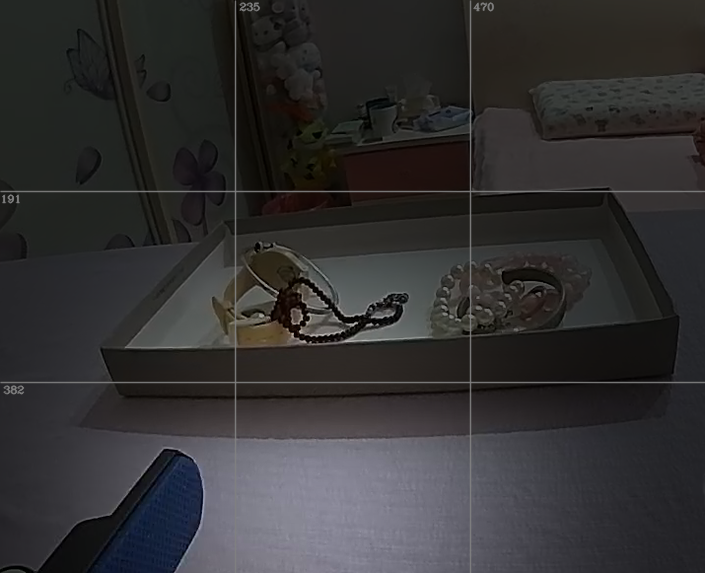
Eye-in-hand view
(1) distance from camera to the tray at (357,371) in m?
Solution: 0.31 m
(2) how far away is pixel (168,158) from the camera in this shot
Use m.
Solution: 1.80 m
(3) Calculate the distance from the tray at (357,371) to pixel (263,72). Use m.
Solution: 2.06 m
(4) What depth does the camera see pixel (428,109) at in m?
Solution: 2.14 m
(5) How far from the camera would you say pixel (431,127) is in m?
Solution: 2.06 m
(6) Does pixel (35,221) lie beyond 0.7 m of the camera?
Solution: yes
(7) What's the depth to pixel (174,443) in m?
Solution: 0.31 m
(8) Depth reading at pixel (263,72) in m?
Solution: 2.16 m
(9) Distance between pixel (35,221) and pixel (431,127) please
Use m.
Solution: 1.35 m
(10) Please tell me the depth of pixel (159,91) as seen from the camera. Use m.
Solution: 1.74 m
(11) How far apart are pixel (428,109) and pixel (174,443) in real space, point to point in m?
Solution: 2.00 m
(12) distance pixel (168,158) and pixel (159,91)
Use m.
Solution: 0.21 m
